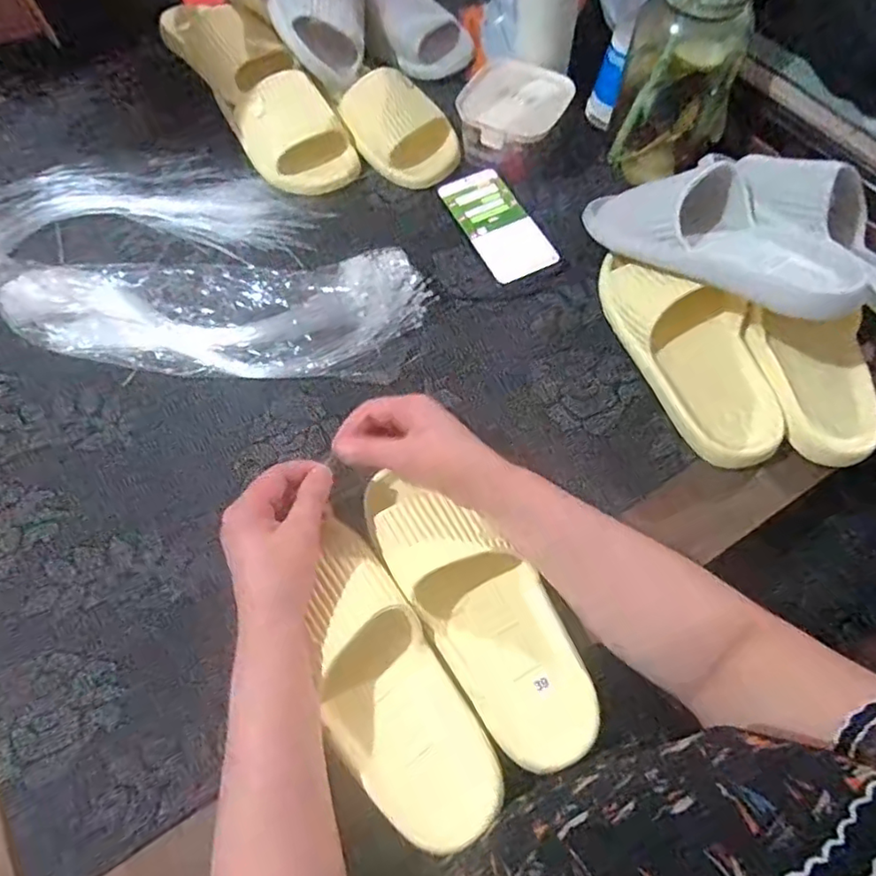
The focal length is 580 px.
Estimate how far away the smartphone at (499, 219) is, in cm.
62.6
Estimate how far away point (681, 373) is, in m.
0.496
